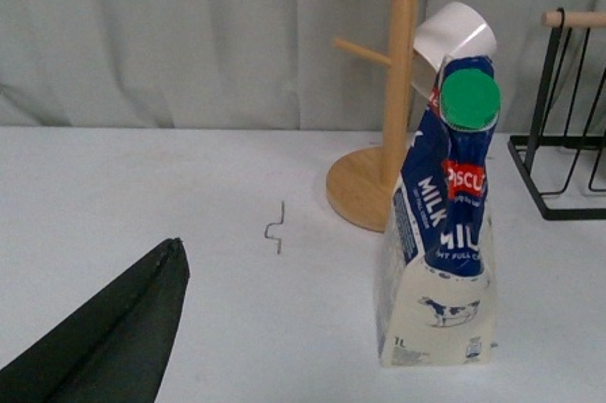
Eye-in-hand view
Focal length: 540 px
**As pictured, is the small white mug at pixel (457, 31) to the right or the left of the gripper fingers?**
right

**Horizontal centring check: should the green cap at pixel (470, 89) move left or right, with the camera held still?**
left

**The green cap at pixel (470, 89) is fixed. To meet it, should the small white mug at pixel (457, 31) go farther from the camera or closer to the camera? Reply with one of those two words.**
closer

